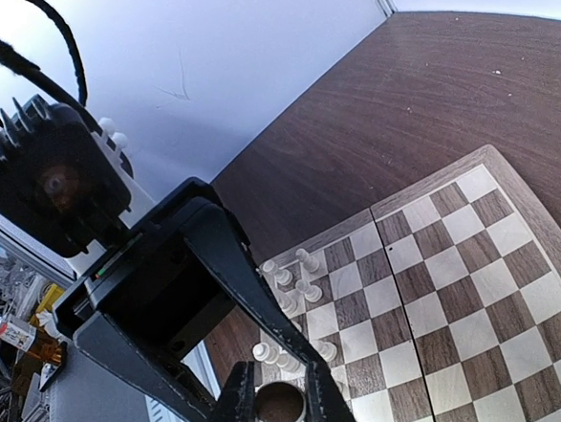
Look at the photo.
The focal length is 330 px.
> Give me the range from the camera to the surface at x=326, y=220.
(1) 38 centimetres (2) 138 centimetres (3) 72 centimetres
(1) 38 centimetres
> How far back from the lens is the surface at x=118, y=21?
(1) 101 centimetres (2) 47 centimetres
(2) 47 centimetres
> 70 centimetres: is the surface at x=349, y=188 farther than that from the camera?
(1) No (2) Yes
(1) No
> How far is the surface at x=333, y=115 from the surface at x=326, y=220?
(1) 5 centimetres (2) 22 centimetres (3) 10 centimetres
(2) 22 centimetres
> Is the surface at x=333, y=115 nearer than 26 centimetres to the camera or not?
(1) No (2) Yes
(1) No
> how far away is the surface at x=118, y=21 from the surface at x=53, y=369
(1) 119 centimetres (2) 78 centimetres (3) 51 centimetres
(2) 78 centimetres
